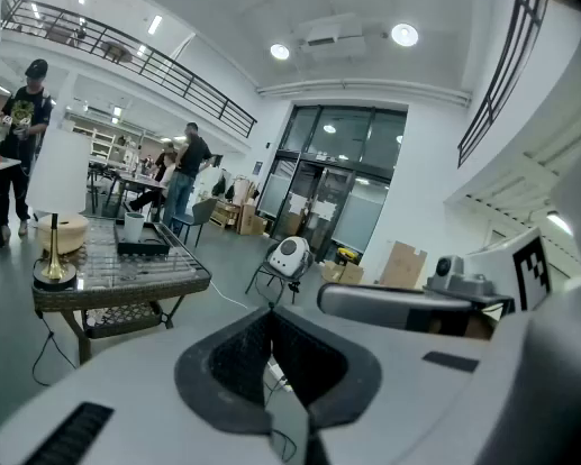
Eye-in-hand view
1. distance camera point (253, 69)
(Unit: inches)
approx. 156.9 in
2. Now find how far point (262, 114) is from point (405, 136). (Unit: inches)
approx. 180.7 in
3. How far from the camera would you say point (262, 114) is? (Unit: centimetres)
approx. 522.1 cm
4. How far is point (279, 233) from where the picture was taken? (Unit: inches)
approx. 195.6 in
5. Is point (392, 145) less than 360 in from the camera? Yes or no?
yes
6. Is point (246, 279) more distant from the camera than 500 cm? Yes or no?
no
